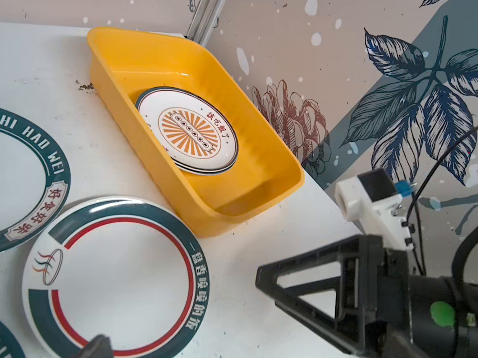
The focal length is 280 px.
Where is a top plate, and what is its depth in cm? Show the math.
Location: (194, 131)
Opposite edges: (160, 87), (223, 172)
Apparent span = sqrt((223 - 160)^2 + (172 - 87)^2) = 106 px
True span: about 18.6 cm
Distance = focal length * true span / apparent span = 280 * 18.6 / 106 = 49.1 cm
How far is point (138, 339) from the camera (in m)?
0.276
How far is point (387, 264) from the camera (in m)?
0.189
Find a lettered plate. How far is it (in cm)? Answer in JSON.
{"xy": [115, 278], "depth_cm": 30.2}
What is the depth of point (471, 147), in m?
0.517
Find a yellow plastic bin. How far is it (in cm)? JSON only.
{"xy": [137, 61], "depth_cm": 50.7}
